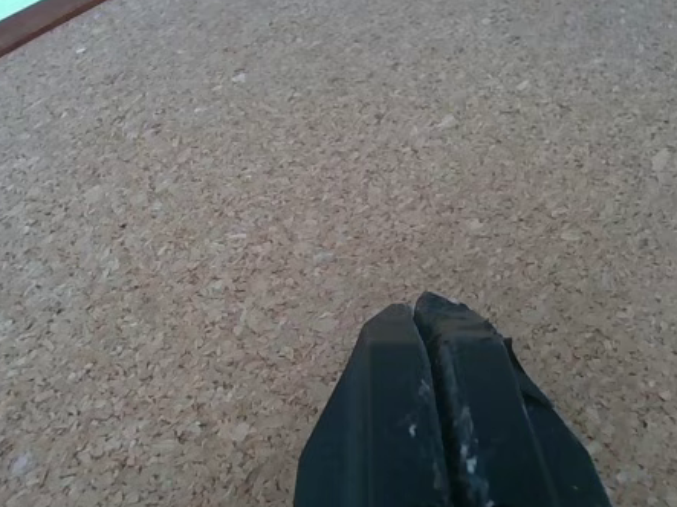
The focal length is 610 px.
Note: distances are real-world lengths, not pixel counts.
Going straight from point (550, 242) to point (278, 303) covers six centimetres.
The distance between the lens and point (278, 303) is twelve centimetres.
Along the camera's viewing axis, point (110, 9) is twenty-one centimetres out.
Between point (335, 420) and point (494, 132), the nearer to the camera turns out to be point (335, 420).
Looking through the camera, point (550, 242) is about twelve centimetres away.
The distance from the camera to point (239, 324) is eleven centimetres.
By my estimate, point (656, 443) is nine centimetres from the camera.
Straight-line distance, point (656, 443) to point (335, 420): five centimetres.
